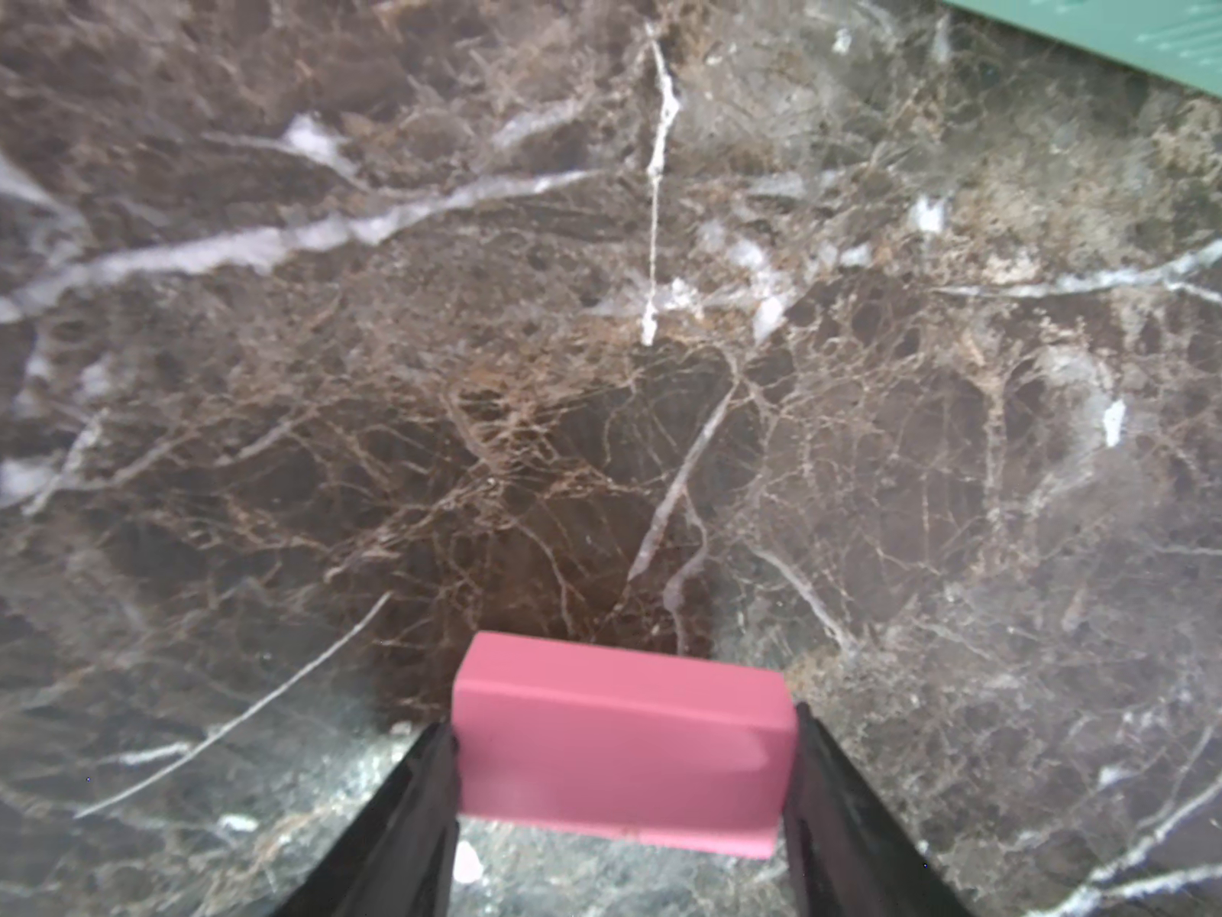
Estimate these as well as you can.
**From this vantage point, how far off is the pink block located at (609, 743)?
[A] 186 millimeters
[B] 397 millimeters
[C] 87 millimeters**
C

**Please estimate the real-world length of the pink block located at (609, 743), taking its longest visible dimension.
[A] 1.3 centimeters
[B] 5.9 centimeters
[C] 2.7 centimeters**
B

